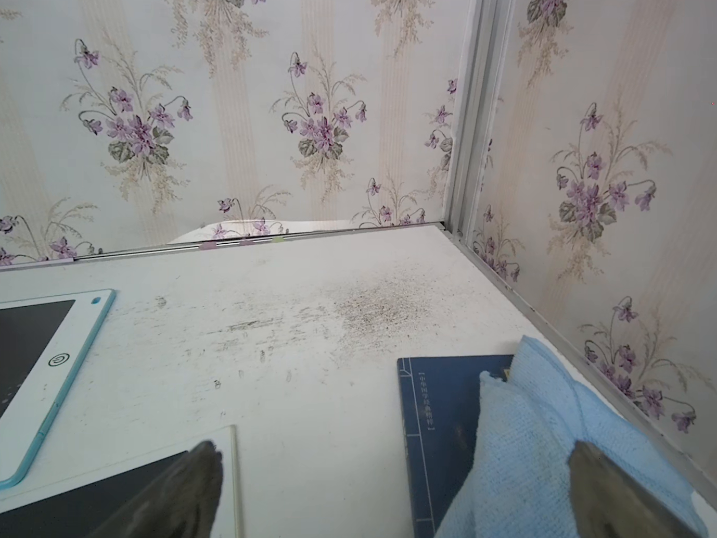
For alignment with the light blue cloth located at <523, 438>, the direction of travel is right.
